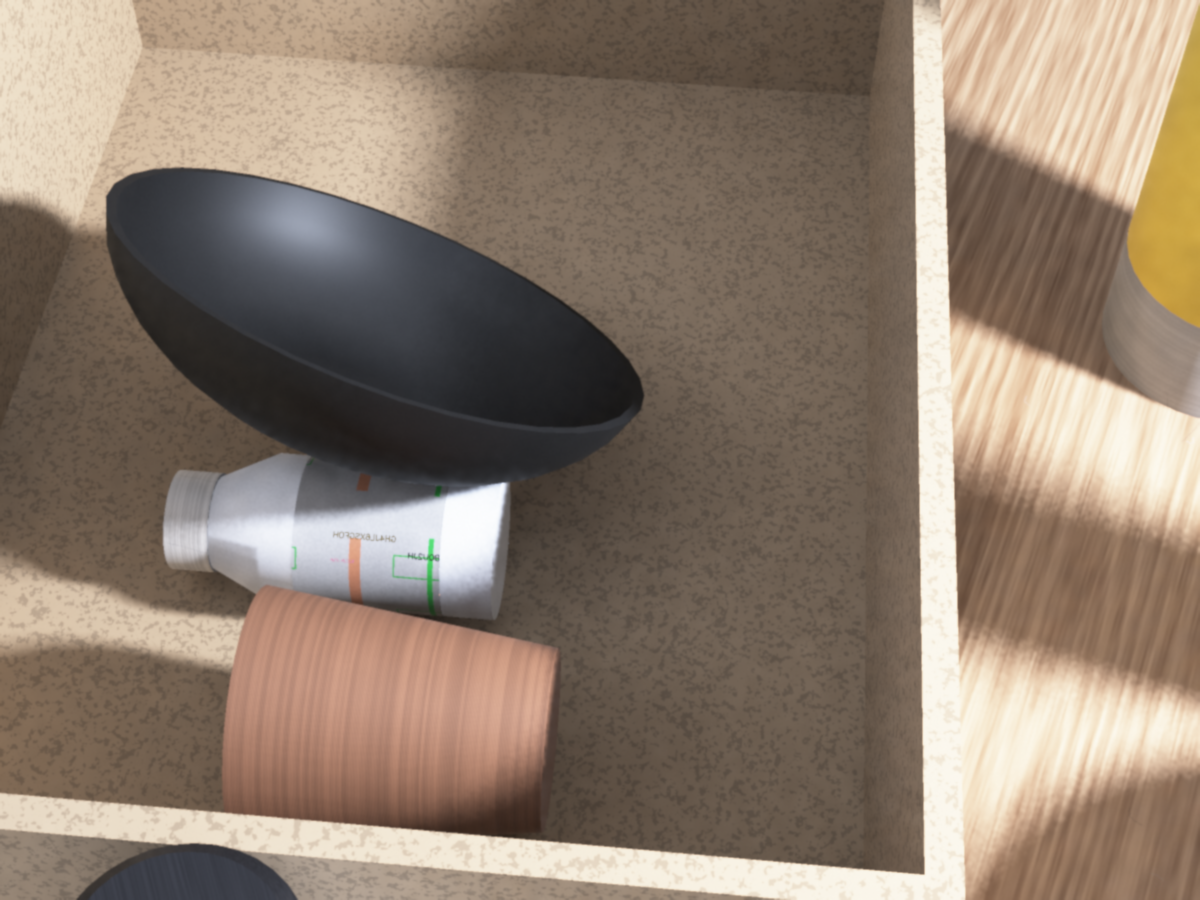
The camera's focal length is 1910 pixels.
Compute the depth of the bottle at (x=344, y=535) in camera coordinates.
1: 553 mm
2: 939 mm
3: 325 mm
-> 1
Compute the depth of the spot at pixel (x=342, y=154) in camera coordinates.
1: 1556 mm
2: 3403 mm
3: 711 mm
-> 3
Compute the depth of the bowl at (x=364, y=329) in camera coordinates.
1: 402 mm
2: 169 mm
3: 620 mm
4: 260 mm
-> 3
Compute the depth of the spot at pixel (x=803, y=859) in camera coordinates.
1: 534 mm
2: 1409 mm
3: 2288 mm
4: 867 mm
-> 1
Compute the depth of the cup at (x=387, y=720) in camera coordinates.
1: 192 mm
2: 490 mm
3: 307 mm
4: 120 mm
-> 2
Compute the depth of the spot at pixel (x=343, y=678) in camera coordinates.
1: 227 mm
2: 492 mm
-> 2
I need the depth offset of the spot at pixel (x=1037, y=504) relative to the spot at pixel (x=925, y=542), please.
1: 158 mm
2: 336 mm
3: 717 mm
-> 1
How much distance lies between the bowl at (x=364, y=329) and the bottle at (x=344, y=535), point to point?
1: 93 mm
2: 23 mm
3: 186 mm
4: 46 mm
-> 1
